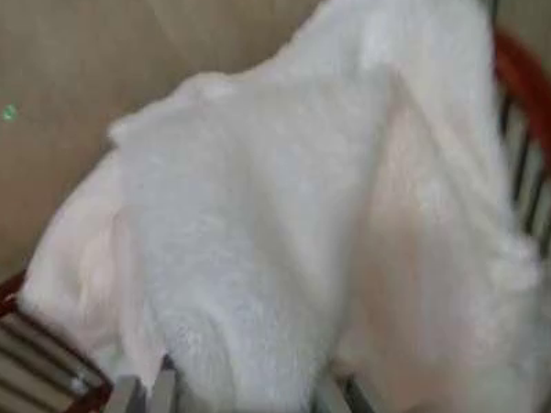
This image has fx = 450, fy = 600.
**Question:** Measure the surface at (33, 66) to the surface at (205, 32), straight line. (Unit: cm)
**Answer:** 9.9 centimeters

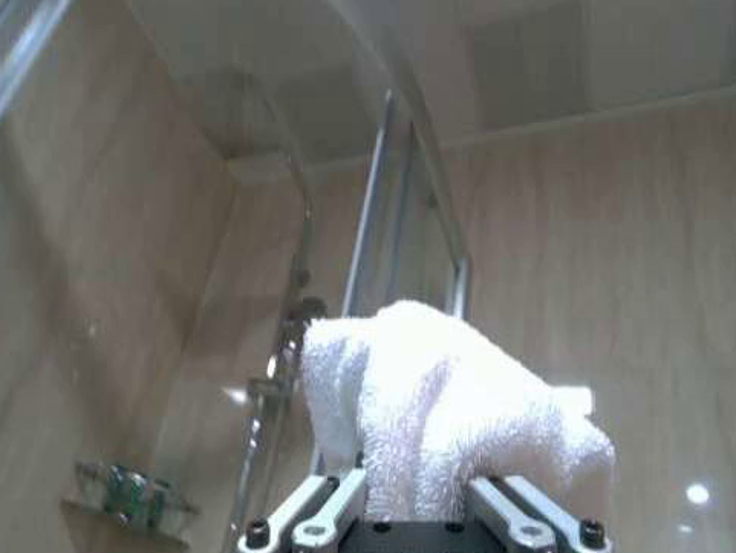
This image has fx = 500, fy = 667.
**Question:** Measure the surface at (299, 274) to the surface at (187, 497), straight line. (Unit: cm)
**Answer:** 51.8 centimeters

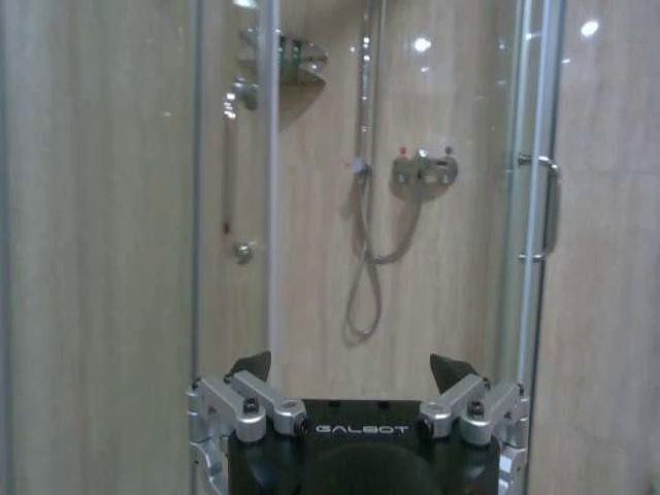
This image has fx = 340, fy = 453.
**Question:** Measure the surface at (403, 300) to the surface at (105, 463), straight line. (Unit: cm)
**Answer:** 81.1 centimeters

